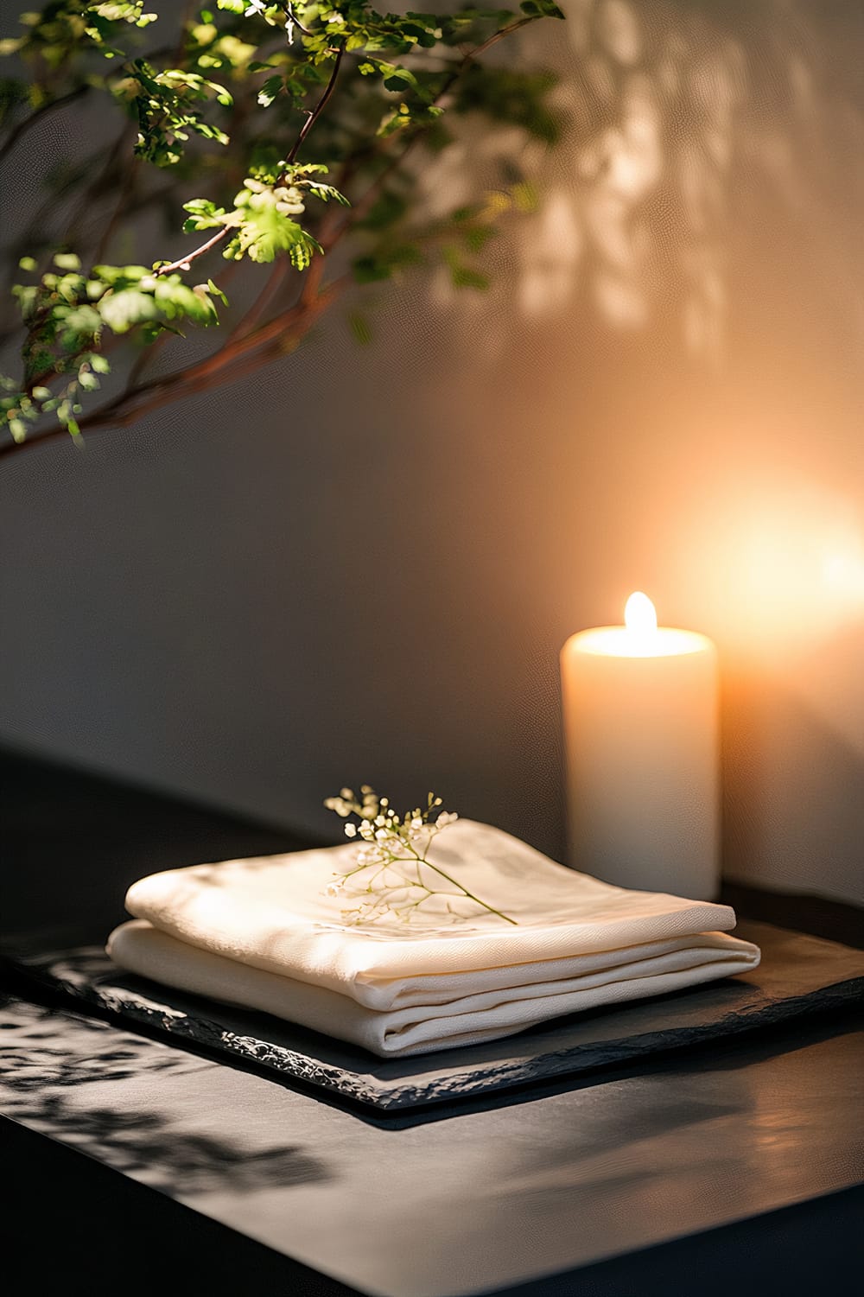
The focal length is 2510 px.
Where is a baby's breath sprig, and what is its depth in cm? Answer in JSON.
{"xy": [396, 859], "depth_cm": 109.6}
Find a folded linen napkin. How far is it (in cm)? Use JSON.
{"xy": [424, 955], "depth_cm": 99.2}
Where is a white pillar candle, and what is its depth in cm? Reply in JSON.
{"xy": [644, 755], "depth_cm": 118.4}
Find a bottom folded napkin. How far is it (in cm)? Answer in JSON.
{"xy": [435, 1003], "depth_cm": 99.9}
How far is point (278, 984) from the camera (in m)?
1.034
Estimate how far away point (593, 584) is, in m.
1.306
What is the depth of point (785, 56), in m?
1.170
